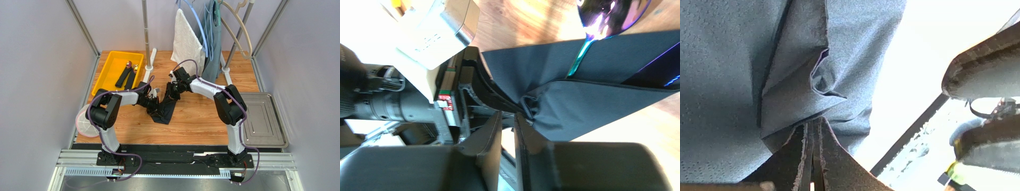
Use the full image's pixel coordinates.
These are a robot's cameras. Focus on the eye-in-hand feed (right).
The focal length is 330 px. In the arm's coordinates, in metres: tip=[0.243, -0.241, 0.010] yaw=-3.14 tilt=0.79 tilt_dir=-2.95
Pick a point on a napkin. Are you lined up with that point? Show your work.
Napkin: at (715, 47)
Going straight down, the gripper lands at: (804, 116)
Gap right in the picture ≈ -0.036 m
Gap up in the picture ≈ 0.059 m
Picture right, in the arm's axes = (cos(yaw), sin(yaw)) = (cos(-3.14), sin(-3.14)) = (-1.000, -0.002)
Picture up, in the arm's axes = (-sin(yaw), cos(yaw)) = (0.002, -1.000)
Move = gap right * picture right + gap up * picture up = -0.036 * (-1.000, -0.002) + 0.059 * (0.002, -1.000) = (0.036, -0.059) m
New position = tip + move = (0.243, -0.241) + (0.036, -0.059) = (0.279, -0.300) m
Distance to move = sqrt(0.036^2 + (-0.059)^2) = 0.069 m
Lined up (within 0.02 m)? 0.069 >= 0.02, so no
